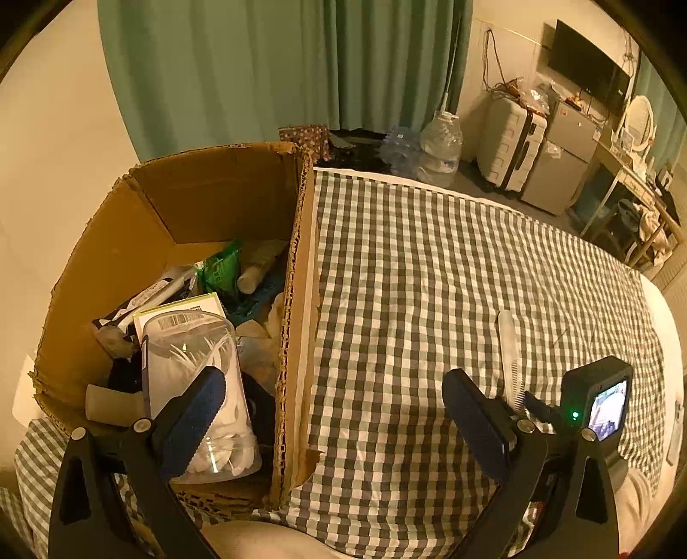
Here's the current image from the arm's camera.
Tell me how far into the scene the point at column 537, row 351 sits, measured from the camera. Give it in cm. roughly 24.9 cm
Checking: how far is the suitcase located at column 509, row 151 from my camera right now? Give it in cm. roughly 104.7 cm
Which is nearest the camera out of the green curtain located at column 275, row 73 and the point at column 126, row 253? the point at column 126, row 253
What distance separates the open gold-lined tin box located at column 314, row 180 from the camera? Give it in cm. open gold-lined tin box not found
